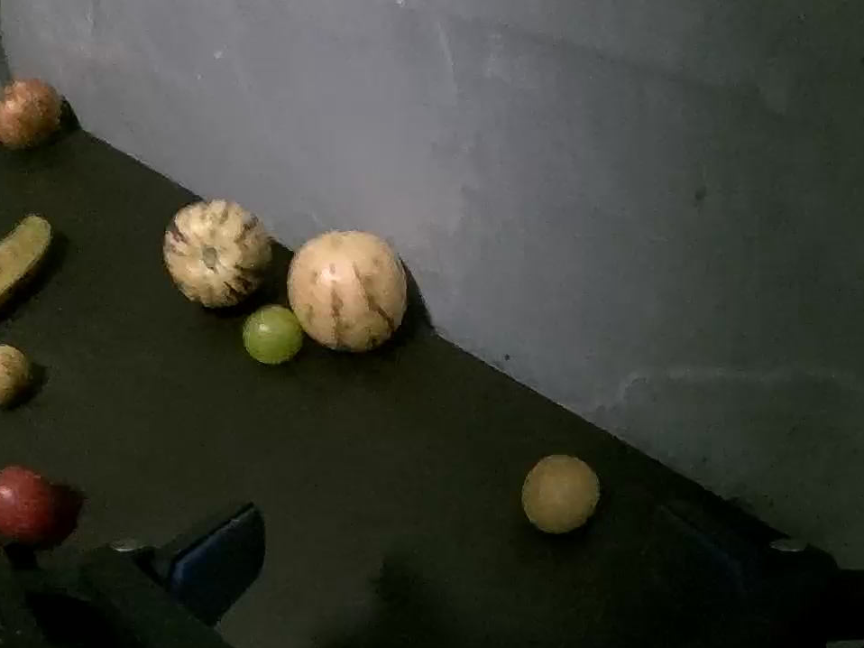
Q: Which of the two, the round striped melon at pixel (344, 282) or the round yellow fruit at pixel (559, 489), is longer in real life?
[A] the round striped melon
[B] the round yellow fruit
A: [A] the round striped melon
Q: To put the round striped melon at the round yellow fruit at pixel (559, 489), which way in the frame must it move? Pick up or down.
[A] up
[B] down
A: [B] down
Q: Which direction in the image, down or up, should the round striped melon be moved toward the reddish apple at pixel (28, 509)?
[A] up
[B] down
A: [B] down
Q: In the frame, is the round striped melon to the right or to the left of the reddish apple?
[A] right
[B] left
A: [A] right
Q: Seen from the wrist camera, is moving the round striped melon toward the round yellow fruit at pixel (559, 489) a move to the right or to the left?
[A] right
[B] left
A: [A] right
